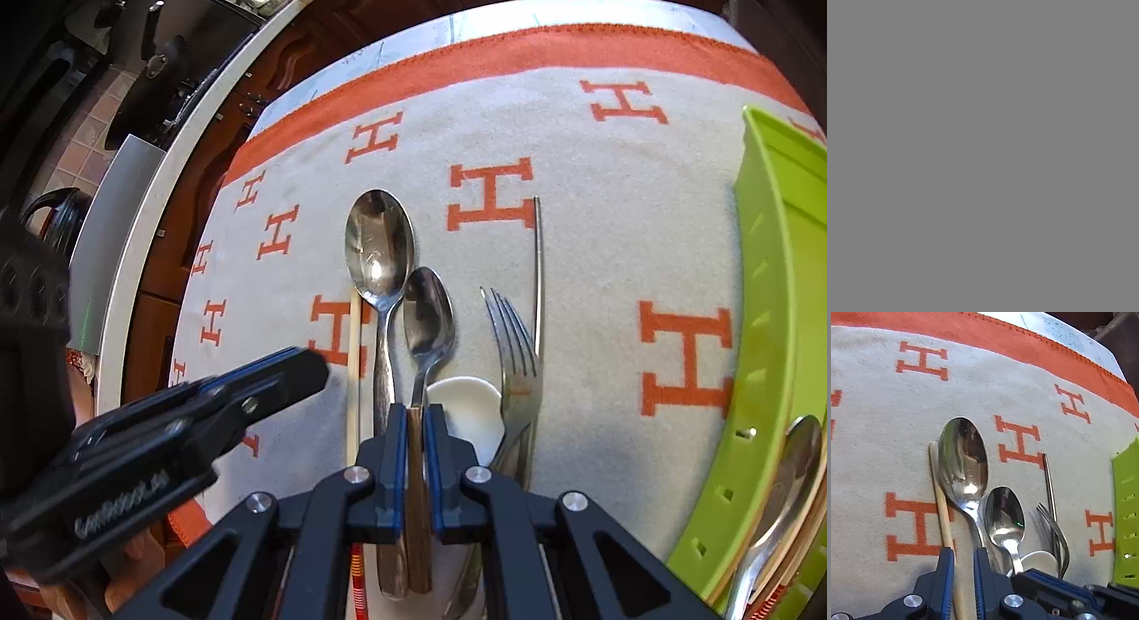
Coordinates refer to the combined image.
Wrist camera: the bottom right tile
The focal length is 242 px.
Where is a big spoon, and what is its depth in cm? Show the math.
Pixel: (964, 462)
Opposite edges: (942, 483), (987, 481)
Apparent span = sqrt((987 - 942)^2 + (483 - 481)^2) = 45 px
Actual span ≈ 3.0 cm
Depth = focal length * actual span / apparent span = 242 * 3.0 / 45 = 16.1 cm
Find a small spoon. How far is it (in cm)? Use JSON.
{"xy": [1004, 517], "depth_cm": 16.8}
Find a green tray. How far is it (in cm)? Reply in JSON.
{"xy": [1126, 493], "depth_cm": 21.6}
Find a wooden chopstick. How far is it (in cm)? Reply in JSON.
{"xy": [945, 524], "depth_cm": 15.8}
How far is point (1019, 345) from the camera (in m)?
0.251
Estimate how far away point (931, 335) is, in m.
0.209
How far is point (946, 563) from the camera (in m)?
0.106
